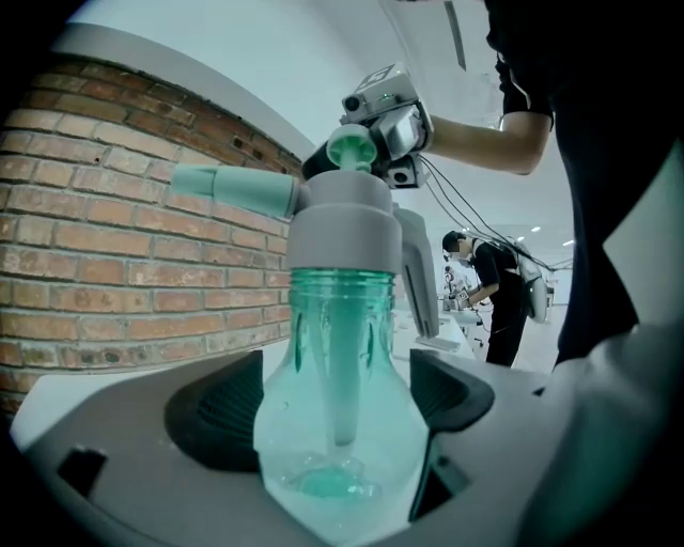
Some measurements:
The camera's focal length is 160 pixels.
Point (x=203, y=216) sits 313 mm from the camera.
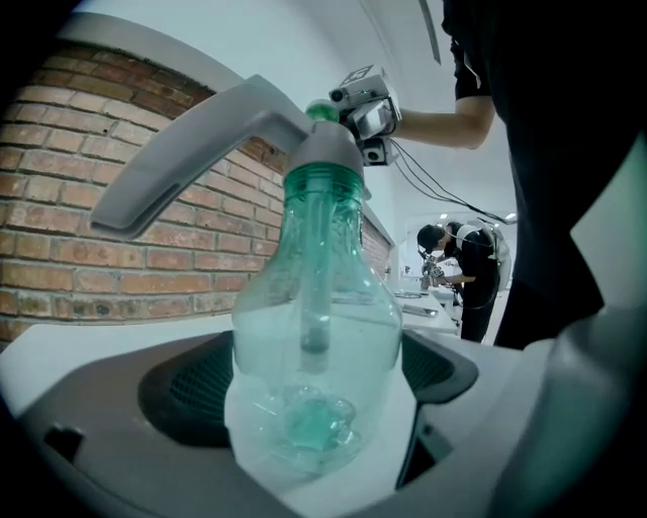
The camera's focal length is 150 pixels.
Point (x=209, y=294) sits 361 mm from the camera.
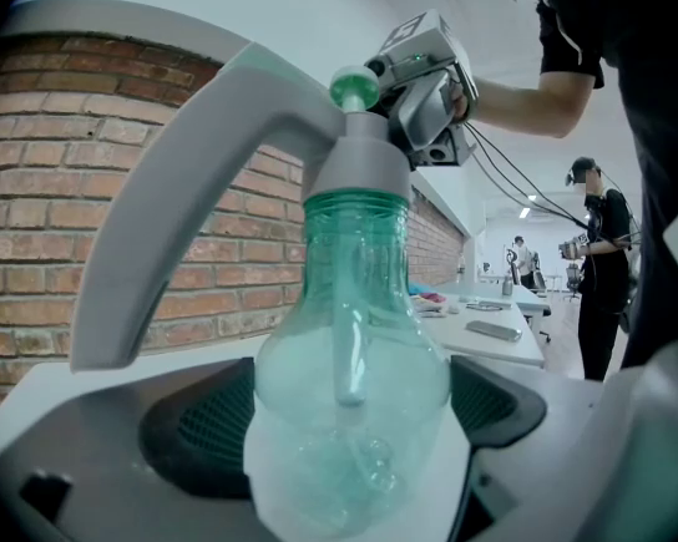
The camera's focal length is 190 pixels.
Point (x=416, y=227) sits 1184 mm from the camera.
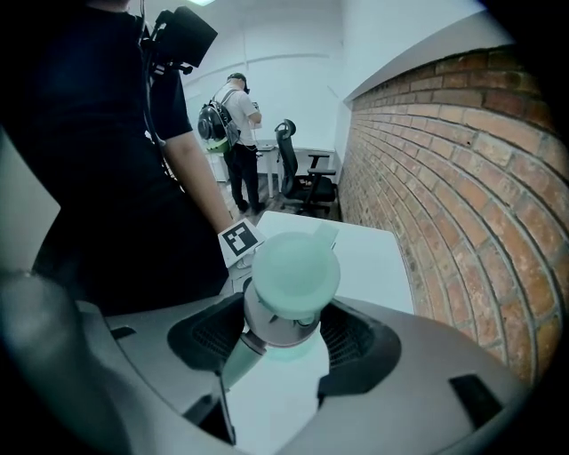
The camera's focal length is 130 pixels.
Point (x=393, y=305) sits 298 mm from the camera.
